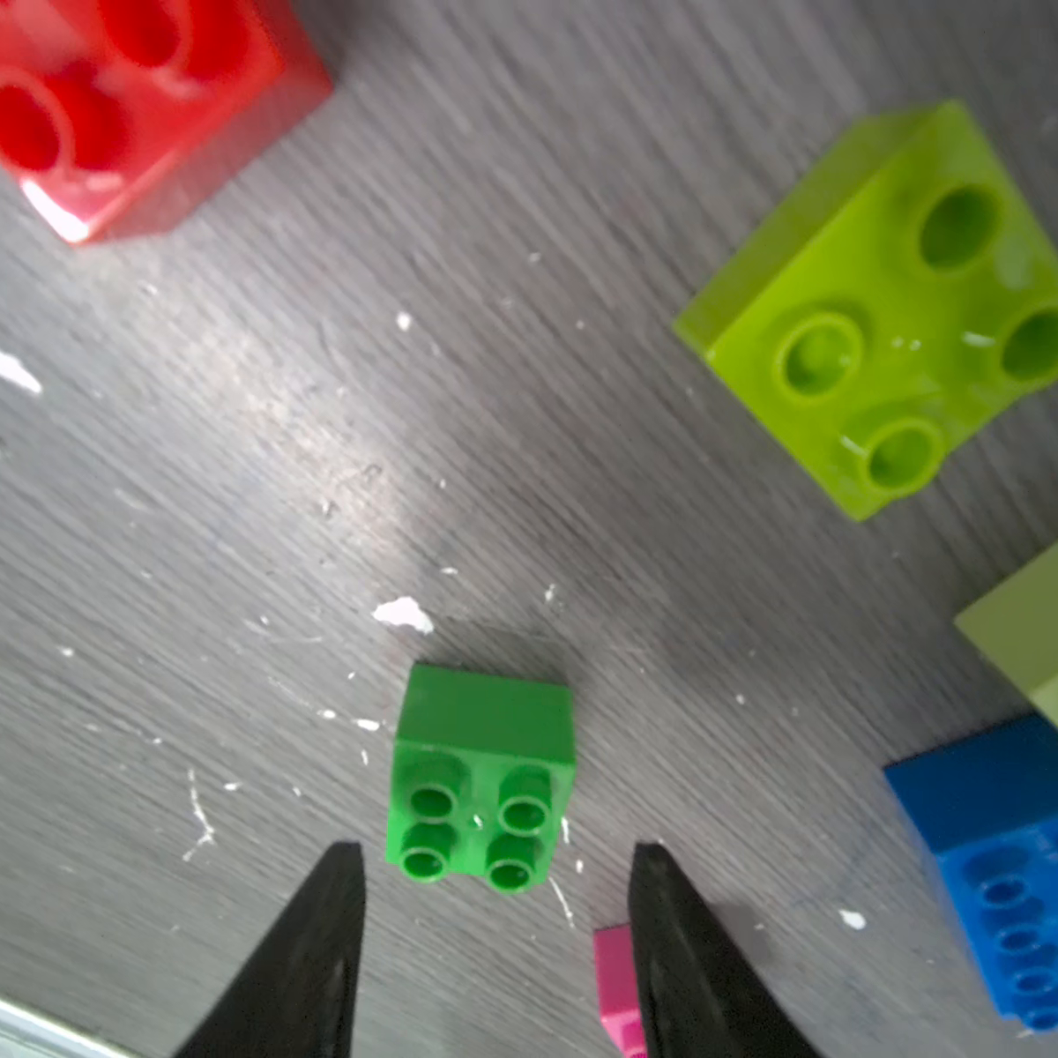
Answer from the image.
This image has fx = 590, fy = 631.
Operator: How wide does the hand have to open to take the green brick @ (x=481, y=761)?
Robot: 3.2 cm
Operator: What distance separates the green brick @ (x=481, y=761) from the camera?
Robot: 10.2 cm
